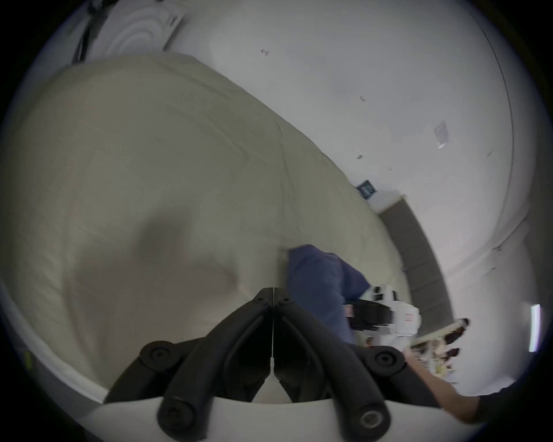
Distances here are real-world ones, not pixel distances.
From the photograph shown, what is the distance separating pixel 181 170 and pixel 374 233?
0.894 m

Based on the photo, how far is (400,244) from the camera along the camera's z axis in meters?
1.026

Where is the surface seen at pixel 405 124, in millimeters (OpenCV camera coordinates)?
(953, -718, 811)

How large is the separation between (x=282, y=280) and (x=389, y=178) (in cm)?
143.2

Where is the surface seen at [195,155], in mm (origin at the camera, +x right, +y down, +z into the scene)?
(-125, -103, 219)

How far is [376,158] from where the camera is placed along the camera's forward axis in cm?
106.0

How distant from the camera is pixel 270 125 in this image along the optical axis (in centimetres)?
53.9

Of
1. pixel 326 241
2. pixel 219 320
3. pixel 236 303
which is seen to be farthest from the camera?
pixel 326 241

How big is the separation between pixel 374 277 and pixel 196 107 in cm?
72.7

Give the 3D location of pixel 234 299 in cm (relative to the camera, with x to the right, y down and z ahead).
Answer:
(-4.4, 8.2, 15.6)

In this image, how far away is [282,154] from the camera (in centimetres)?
45.0

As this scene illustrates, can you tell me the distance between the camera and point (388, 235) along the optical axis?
3.716ft

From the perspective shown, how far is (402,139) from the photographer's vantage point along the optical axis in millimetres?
905

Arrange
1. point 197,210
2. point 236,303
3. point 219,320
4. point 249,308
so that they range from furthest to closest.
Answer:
point 197,210
point 236,303
point 219,320
point 249,308

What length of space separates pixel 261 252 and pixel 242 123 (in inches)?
14.32

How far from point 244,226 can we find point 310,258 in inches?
3.86

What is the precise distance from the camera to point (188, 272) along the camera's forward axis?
0.138 meters

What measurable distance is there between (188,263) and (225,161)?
0.185 m

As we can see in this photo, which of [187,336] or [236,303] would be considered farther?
[236,303]

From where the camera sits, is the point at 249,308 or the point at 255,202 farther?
the point at 255,202

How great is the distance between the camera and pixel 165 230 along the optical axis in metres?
0.141

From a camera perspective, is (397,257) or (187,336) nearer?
(187,336)

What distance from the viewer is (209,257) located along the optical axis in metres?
0.162
